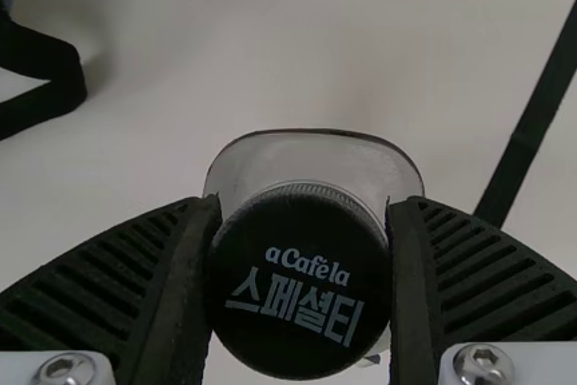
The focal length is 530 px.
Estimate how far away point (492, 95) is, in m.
0.333
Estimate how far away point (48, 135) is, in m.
0.342
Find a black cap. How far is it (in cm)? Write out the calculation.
Pixel: (301, 269)
Edges: (299, 183), (299, 378)
Size in the image = 378 - 183 = 195 px
Physical size ≈ 3.7 cm
Depth = focal length · physical size / size in the image = 530 · 3.7 / 195 = 10.1 cm
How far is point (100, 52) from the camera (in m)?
0.350
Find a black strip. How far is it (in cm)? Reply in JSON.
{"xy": [568, 52], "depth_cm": 33.6}
